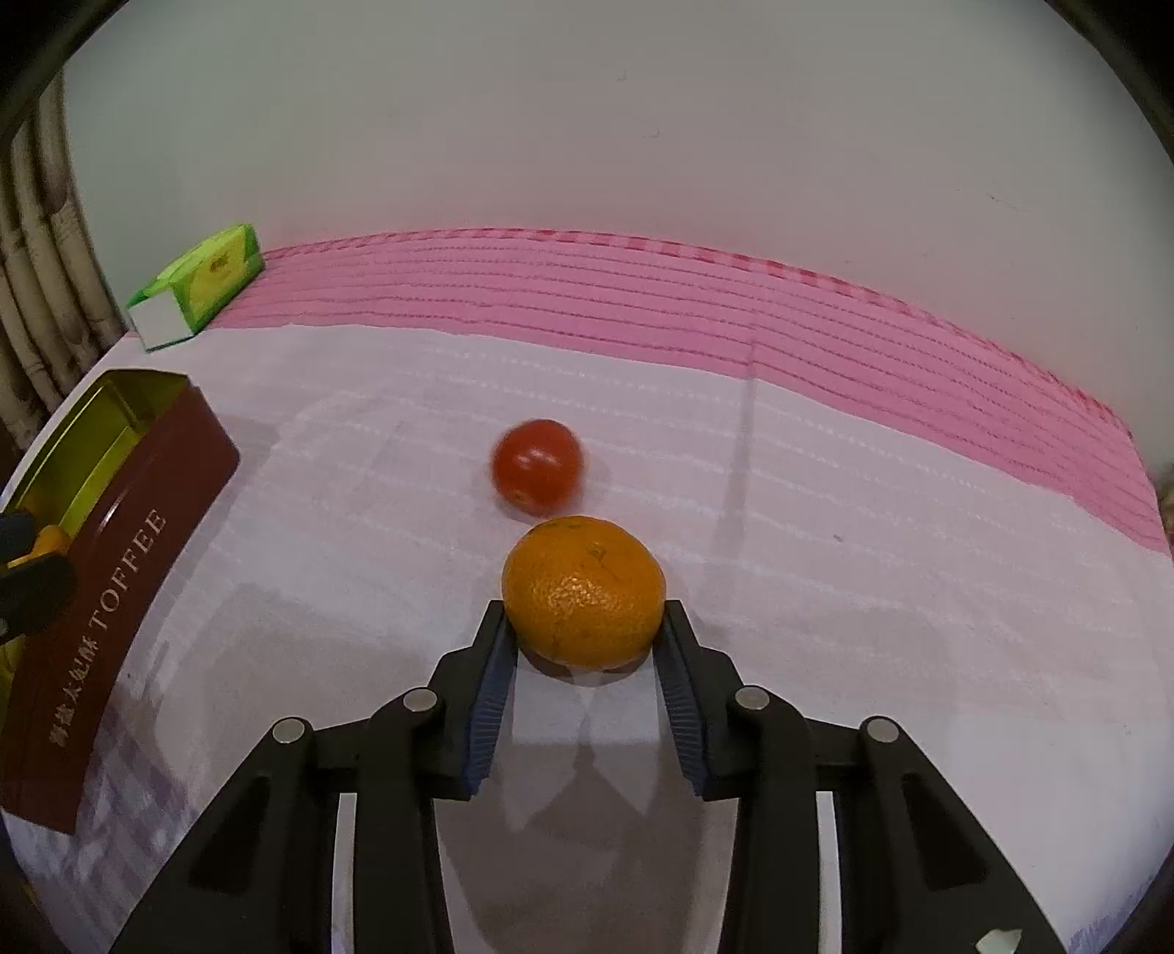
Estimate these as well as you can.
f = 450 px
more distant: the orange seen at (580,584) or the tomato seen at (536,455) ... The tomato
